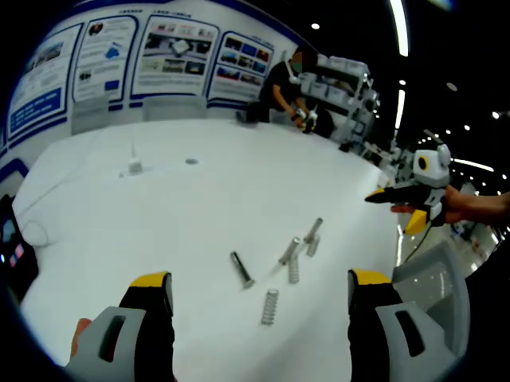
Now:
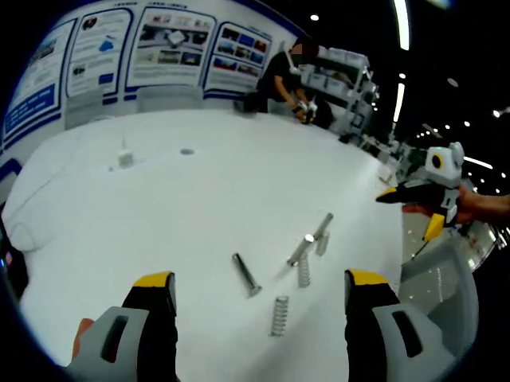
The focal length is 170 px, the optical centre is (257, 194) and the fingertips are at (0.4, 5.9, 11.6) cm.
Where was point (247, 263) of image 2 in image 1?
[244, 260]
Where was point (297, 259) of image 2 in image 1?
[288, 258]
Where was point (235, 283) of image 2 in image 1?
[232, 278]
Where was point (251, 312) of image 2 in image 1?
[245, 303]
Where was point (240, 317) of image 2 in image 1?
[235, 306]
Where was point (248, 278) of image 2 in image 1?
[243, 273]
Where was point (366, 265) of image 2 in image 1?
[357, 266]
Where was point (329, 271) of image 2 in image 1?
[319, 270]
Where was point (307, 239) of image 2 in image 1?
[296, 241]
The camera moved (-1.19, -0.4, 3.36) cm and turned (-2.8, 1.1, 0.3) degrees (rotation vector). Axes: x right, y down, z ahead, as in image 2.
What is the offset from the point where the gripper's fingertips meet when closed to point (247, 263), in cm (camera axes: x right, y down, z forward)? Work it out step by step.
Same point in image 1: (244, 260)
Lens distortion: too large to triangulate
Depth ≈ 21.4 cm
Right of the camera ≈ -1.3 cm
Down from the camera ≈ 9.3 cm
Offset = (right, down, depth) - fingertips = (-1.3, 9.3, 21.4) - (0.4, 5.9, 11.6) = (-1.7, 3.4, 9.8) cm
Between the fingers? no
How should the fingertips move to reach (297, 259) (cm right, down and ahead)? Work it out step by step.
Same point in image 1: (288, 258)
Lens distortion: small
With the camera's turn undone = (288, 258) rotated by (2.8, -1.1, -0.3) degrees = (284, 248)
Disparity in x = 284 - 297 = -13 px
Pixels from centre = 284 - 257 = 27 px
Depth = (focal length · move right - pixels from centre · move ahead) / disparity = (170 · (-1.19) - 27 · 3.36) / (-13) = (-202.3 - 90.72) / (-13) = -293.02 / (-13) = 22.5 cm
Right of the camera ≈ 5.7 cm
Down from the camera ≈ 9.2 cm
Offset = (right, down, depth) - fingertips = (5.7, 9.2, 22.5) - (0.4, 5.9, 11.6) = (5.3, 3.3, 10.9) cm
Between the fingers? no
